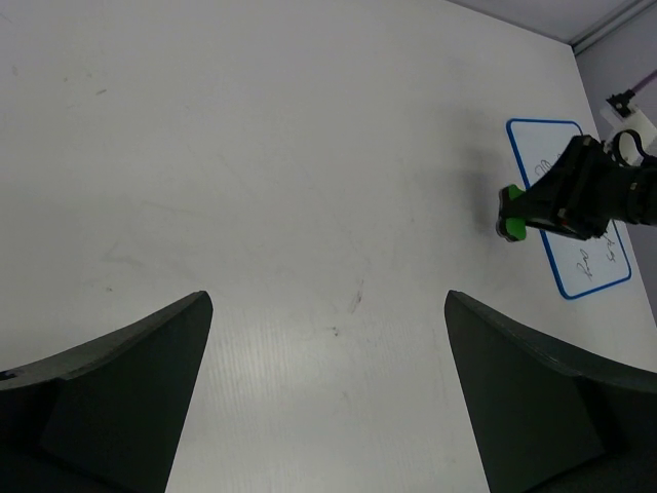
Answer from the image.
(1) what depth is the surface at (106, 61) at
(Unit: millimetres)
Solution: That's 376 millimetres.
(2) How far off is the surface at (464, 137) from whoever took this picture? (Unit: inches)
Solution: The surface at (464, 137) sits about 22.6 inches away.
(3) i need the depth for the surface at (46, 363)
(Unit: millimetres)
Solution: Roughly 82 millimetres from the viewpoint.
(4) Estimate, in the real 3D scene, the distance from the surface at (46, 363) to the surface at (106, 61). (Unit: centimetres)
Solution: Roughly 39.0 centimetres.
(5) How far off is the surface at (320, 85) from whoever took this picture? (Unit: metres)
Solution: Around 0.482 metres.
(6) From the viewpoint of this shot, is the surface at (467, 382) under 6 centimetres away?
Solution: no
